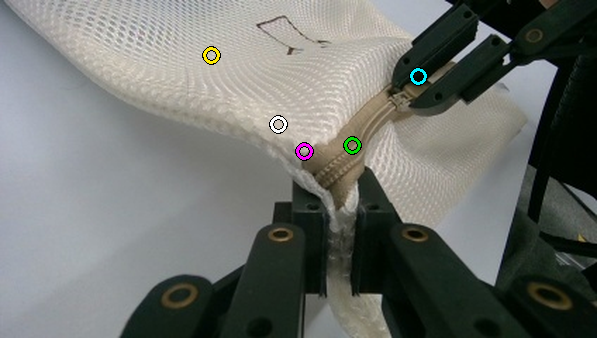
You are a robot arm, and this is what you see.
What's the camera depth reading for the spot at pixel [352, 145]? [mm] ~97 mm
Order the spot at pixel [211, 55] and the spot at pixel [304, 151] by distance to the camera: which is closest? The spot at pixel [304, 151]
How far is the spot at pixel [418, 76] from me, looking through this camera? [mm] ~139 mm
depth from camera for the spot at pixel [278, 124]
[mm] ~92 mm
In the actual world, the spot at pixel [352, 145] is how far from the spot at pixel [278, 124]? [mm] ~25 mm
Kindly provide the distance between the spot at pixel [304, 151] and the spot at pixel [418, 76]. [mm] ~82 mm
